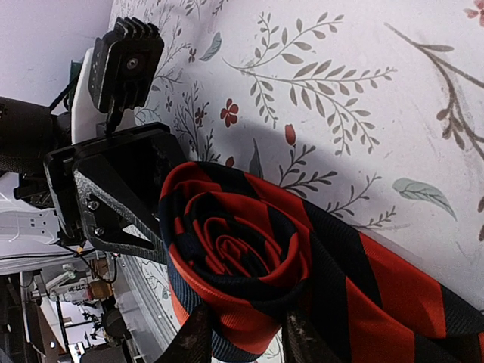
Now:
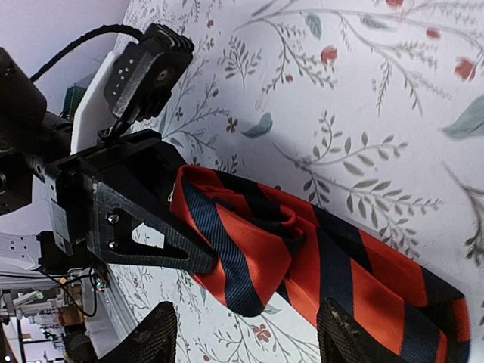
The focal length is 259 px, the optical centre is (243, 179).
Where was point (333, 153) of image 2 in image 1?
[273, 49]
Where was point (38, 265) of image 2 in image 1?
[58, 238]
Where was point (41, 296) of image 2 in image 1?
[73, 276]
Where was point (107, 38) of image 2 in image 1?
[102, 16]
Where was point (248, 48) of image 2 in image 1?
out of view
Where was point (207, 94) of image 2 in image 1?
[174, 35]
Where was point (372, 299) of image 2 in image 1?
moved
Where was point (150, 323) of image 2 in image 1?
on the gripper
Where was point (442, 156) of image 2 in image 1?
[383, 17]
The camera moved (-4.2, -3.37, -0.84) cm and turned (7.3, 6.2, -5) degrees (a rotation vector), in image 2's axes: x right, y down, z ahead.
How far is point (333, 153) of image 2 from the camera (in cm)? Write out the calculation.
Same point in image 1: (273, 49)
Lens distortion: too large to triangulate
Depth ~ 13.2 cm
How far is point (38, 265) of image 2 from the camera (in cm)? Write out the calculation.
Same point in image 1: (58, 238)
Lens distortion: too large to triangulate
Depth ~ 36.7 cm
